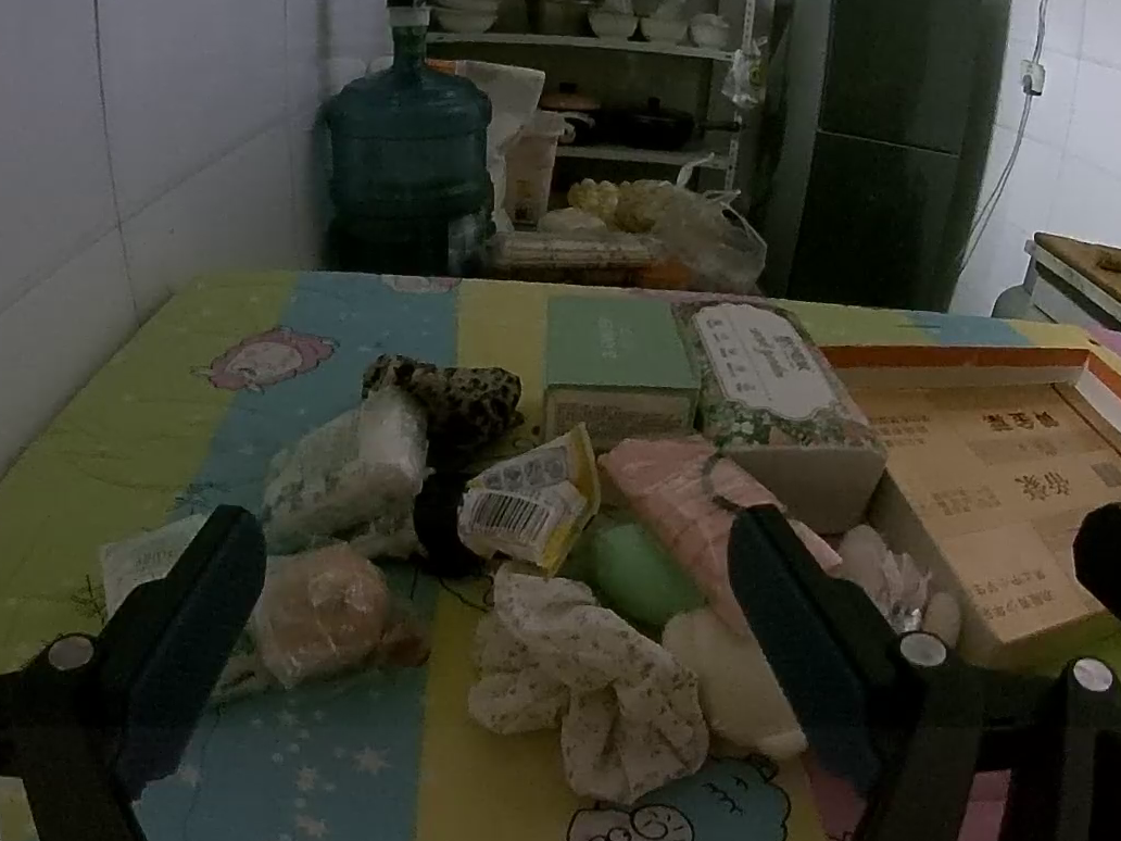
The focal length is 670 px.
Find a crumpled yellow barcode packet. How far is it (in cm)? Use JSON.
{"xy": [529, 505], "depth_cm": 23.4}
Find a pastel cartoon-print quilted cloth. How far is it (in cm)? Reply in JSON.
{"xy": [334, 821], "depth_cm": 16.2}
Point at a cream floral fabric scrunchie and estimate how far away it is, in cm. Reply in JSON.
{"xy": [594, 691], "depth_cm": 17.5}
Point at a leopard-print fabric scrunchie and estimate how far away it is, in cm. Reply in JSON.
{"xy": [448, 391], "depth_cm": 28.1}
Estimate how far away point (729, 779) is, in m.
0.176
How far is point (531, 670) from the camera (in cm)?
18.8
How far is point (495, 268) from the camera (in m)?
1.081
